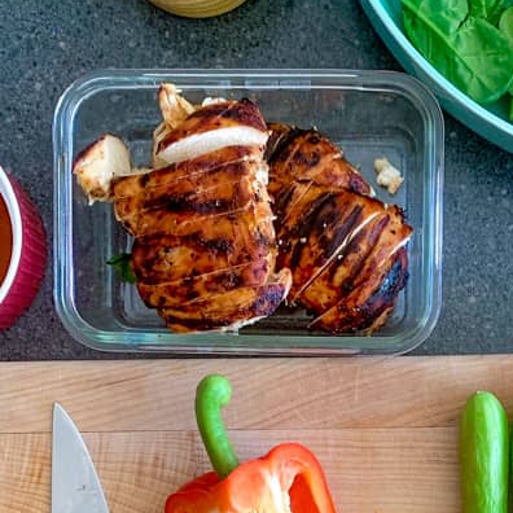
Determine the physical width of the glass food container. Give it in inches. 5.4 inches
